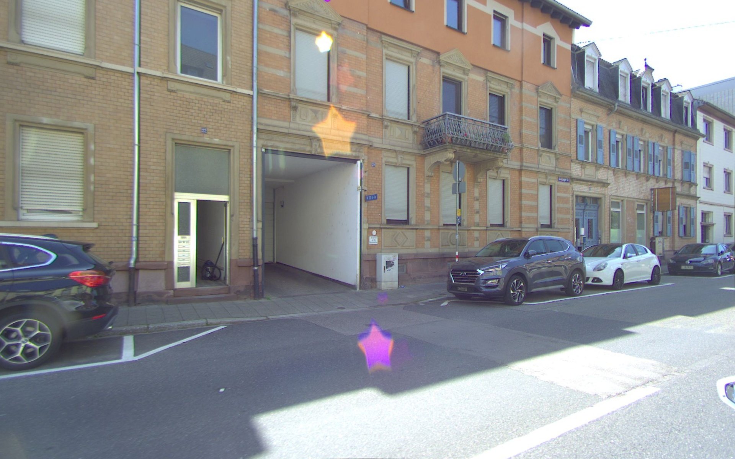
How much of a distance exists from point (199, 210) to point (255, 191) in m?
6.32

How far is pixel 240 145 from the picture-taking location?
939 cm

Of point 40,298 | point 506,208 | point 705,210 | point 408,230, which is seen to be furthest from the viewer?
point 705,210

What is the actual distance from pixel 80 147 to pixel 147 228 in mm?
2041

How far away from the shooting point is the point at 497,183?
15037 millimetres

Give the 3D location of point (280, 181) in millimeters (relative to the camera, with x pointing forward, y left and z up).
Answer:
(16005, 3810, 2073)

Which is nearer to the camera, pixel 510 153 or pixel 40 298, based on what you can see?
pixel 40 298

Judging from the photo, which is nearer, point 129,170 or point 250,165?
point 129,170

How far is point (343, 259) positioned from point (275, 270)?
4012 mm

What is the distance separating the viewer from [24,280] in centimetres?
456

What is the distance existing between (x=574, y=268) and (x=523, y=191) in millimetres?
5580

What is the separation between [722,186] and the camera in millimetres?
28475

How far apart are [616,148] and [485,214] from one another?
11.1 m

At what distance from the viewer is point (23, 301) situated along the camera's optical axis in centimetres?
449

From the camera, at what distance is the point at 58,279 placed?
4.79 meters

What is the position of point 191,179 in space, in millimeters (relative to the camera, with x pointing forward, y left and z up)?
(9035, 4277, 1203)

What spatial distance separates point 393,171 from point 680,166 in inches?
867

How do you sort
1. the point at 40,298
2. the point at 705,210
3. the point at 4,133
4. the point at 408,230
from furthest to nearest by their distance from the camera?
the point at 705,210 > the point at 408,230 > the point at 4,133 > the point at 40,298

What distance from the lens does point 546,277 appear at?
9.96 m

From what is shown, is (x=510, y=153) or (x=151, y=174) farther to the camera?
(x=510, y=153)

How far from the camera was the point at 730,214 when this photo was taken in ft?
94.5

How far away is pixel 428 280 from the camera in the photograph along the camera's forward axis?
12775 mm

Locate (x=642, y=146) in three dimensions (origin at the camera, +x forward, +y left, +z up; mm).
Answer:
(21264, -15372, 4672)
